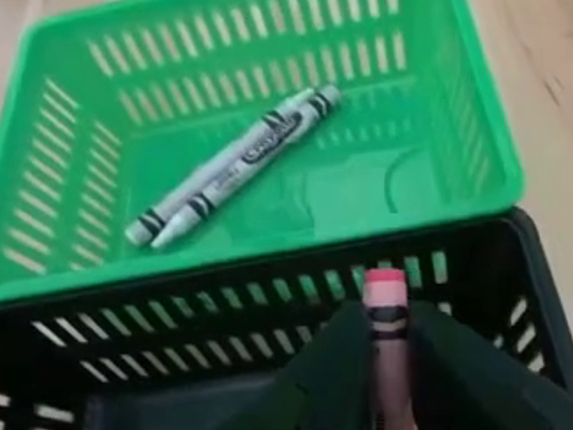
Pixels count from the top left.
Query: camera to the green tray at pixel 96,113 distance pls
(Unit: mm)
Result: 233 millimeters.
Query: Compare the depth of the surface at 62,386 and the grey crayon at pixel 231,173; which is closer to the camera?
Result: The surface at 62,386.
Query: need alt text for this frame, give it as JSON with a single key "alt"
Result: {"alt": "A pink crayon held over a black plastic basket, next to a green basket with two grey crayons in it"}
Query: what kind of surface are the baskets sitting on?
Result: a light wood-look surface
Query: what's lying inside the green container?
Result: two grey crayons
